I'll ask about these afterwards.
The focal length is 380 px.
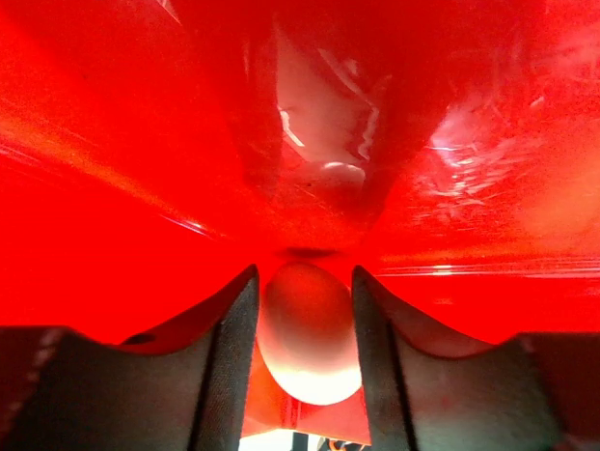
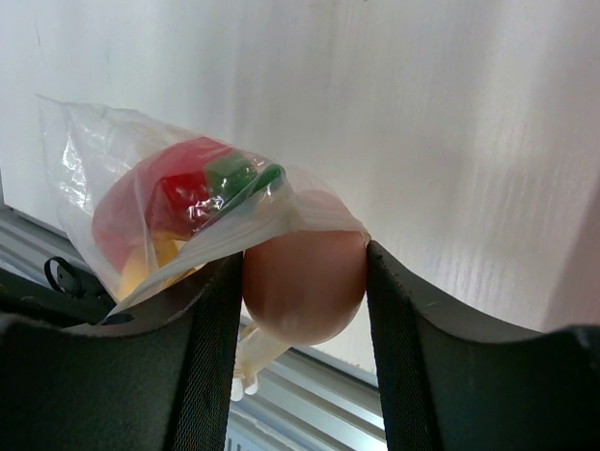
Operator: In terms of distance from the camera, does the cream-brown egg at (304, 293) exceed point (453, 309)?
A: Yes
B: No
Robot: A
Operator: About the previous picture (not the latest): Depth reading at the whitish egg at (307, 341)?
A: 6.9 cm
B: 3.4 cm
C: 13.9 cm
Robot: C
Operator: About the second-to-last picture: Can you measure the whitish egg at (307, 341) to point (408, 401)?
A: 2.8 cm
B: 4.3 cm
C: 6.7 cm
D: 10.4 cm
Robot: C
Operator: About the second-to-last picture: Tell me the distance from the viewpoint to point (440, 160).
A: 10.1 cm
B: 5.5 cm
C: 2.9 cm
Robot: A
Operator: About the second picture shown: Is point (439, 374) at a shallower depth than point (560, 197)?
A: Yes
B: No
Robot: A
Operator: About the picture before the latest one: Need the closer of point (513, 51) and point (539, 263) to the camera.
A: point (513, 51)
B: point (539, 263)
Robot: A
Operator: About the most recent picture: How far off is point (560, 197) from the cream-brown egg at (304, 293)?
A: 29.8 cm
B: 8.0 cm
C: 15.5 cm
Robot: C
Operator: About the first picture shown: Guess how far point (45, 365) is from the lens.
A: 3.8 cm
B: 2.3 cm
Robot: A
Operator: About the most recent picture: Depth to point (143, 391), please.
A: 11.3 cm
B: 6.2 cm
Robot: B
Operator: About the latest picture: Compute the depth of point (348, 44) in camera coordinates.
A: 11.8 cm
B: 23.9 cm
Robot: B
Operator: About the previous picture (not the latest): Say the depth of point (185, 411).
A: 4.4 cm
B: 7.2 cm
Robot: B
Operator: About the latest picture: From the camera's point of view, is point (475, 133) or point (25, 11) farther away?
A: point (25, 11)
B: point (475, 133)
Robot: A
